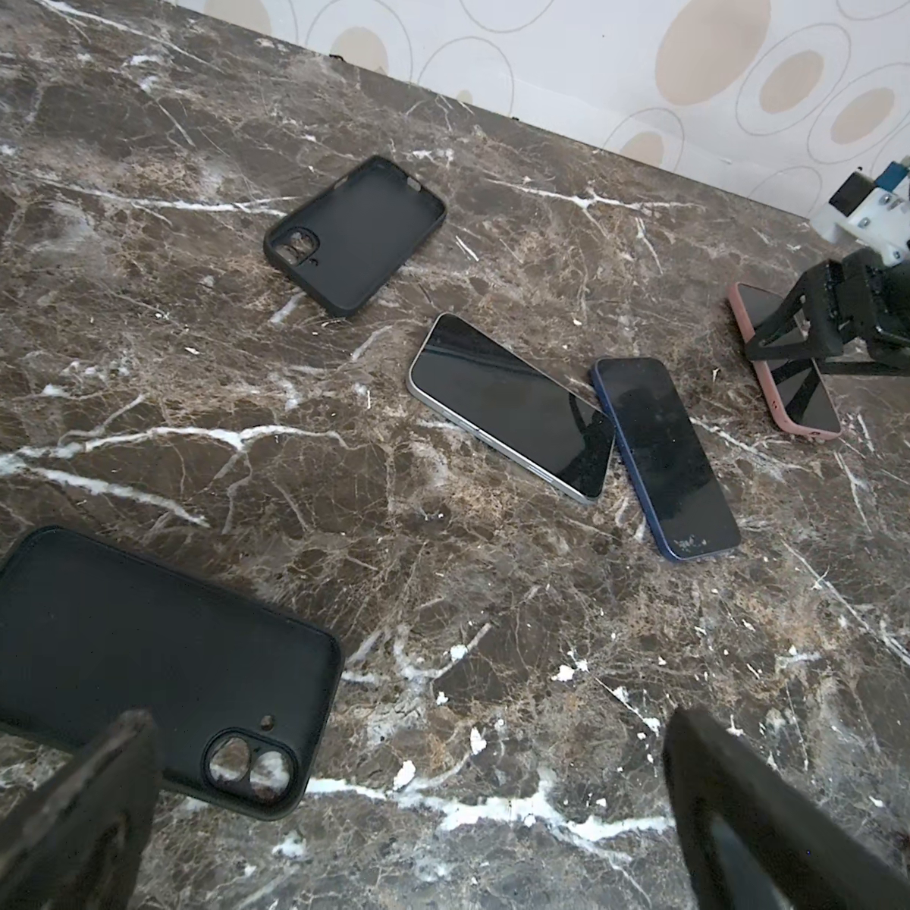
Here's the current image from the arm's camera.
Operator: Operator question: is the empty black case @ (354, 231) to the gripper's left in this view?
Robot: yes
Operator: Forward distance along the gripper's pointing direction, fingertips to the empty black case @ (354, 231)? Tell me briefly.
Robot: About 13.0 in along the axis.
